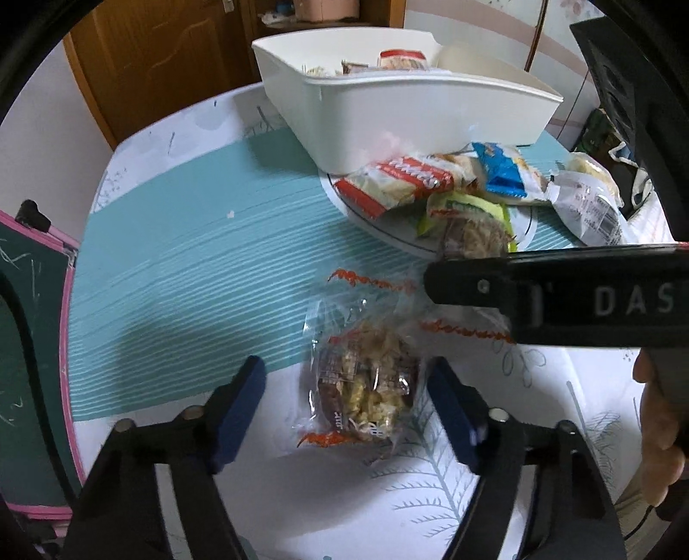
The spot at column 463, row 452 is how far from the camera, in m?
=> 0.066
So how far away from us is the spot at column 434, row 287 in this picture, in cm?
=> 11.4
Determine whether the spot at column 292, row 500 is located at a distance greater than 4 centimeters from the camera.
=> yes
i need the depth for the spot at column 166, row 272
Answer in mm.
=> 158
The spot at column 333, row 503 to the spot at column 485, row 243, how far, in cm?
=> 15.8
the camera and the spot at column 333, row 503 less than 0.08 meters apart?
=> no
